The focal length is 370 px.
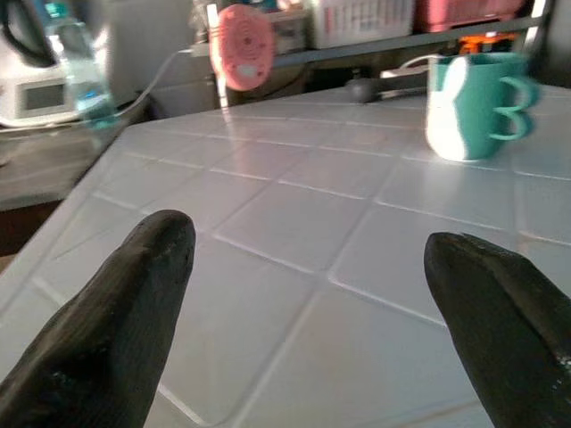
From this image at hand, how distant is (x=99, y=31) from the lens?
81.9cm

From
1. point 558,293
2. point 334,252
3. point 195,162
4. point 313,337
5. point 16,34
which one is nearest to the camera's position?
point 558,293

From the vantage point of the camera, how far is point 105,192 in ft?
1.380

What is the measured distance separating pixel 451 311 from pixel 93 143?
0.699 metres

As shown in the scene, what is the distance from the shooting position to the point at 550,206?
27.6 cm

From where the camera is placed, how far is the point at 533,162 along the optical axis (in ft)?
1.138

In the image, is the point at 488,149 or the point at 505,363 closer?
the point at 505,363

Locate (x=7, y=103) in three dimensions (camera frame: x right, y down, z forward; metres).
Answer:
(-0.620, -0.238, 0.781)

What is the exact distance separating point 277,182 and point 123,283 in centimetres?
31.7

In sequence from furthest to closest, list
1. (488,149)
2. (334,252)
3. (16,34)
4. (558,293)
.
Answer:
1. (16,34)
2. (488,149)
3. (334,252)
4. (558,293)

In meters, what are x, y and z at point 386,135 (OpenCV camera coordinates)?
(0.127, -0.101, 0.470)

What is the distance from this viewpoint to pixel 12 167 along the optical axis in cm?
57.4

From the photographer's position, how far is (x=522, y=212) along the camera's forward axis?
0.272m

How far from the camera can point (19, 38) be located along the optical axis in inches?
28.97

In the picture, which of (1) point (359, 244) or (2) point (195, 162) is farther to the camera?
(2) point (195, 162)

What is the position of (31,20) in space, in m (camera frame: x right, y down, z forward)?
(-0.540, -0.400, 0.745)

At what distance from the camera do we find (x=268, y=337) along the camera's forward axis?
0.193 m

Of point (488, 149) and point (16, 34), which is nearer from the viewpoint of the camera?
point (488, 149)

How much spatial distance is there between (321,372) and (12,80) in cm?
96.0

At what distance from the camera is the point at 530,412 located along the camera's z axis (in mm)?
63

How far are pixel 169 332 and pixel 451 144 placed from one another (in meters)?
0.346

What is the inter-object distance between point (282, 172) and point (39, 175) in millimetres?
375

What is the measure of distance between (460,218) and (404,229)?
0.152 feet
